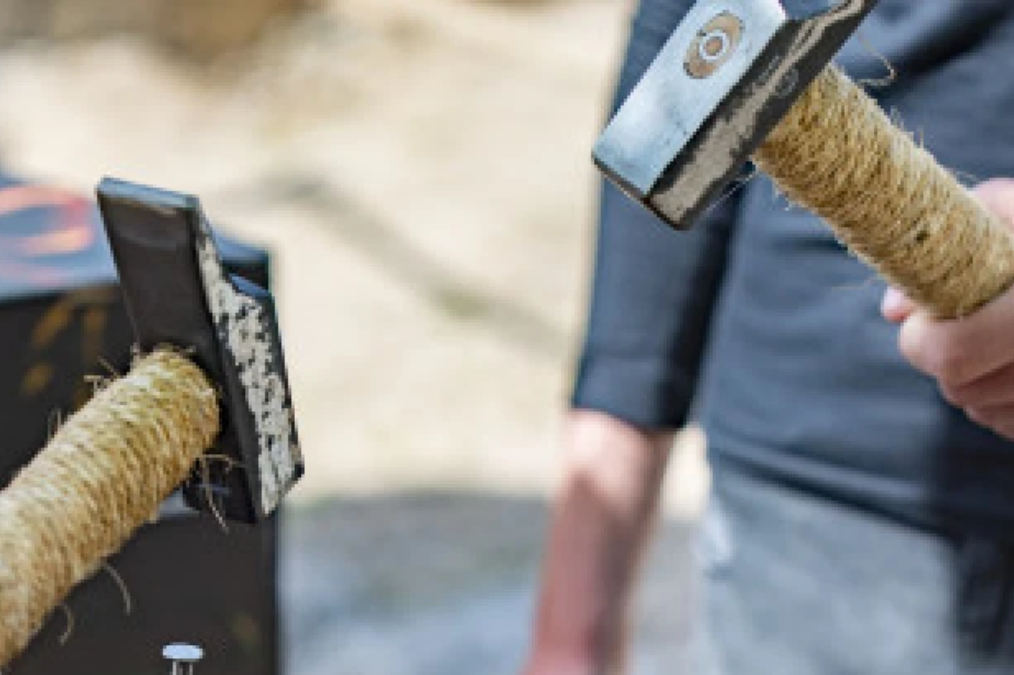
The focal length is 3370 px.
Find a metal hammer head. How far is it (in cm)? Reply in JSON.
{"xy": [211, 339], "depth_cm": 104.5}
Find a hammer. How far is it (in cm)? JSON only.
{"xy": [112, 456], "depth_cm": 102.9}
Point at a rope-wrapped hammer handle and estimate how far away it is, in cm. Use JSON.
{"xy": [45, 532], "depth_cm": 101.4}
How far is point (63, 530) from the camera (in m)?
1.018
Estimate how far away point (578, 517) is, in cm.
142.4
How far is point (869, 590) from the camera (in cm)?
132.2
